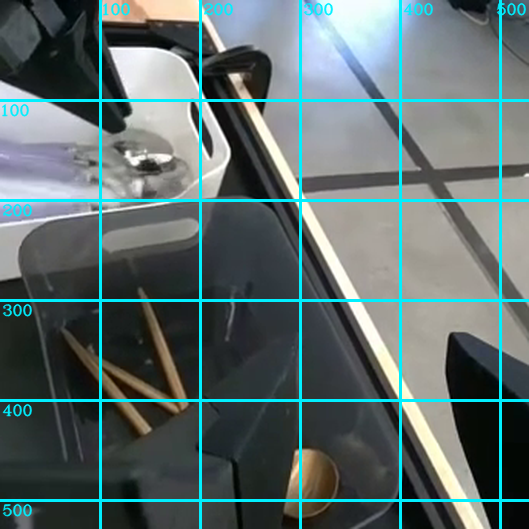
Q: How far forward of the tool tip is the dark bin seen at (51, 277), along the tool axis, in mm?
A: 162 mm
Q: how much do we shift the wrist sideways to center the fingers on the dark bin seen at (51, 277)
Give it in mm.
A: 172 mm to the left
